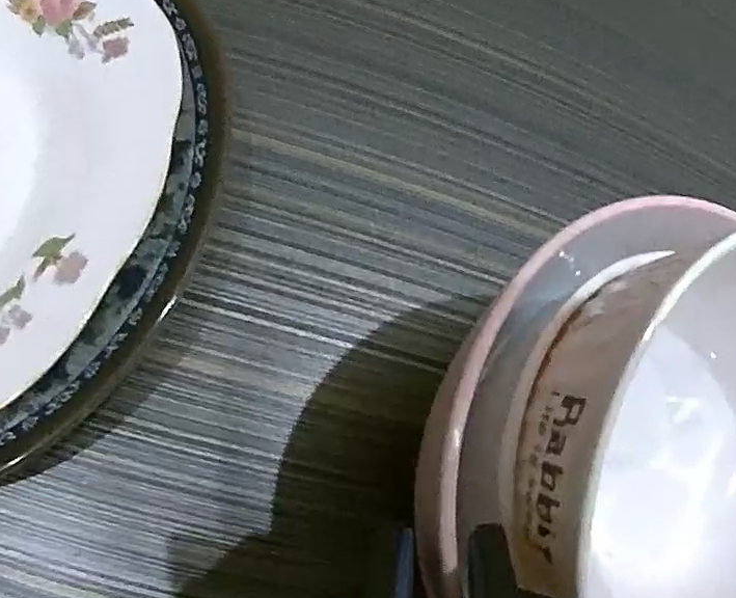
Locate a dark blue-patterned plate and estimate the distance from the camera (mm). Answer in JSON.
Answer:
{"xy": [183, 171], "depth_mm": 165}

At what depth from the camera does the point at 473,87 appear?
233 millimetres

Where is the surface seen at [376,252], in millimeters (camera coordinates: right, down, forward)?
(3, -15, 204)

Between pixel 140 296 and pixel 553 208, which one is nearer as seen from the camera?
pixel 140 296

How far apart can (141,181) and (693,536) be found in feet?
0.54

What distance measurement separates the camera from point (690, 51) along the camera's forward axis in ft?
0.92

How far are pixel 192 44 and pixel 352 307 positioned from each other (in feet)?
0.31

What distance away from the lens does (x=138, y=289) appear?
15.3 centimetres

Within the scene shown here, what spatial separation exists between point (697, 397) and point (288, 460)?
114mm

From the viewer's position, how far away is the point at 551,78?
0.25 meters

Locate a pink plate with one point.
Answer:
(509,298)

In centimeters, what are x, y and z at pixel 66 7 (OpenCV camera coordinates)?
(-9.3, -9.0, 16.4)

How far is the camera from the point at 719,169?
26.2 cm

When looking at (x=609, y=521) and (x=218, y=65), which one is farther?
(x=218, y=65)

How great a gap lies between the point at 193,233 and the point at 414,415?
8.6 cm

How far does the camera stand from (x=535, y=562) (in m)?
0.09

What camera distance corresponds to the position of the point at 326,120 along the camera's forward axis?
0.21 m

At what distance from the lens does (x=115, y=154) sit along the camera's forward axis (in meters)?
0.15

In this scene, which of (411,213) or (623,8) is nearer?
(411,213)
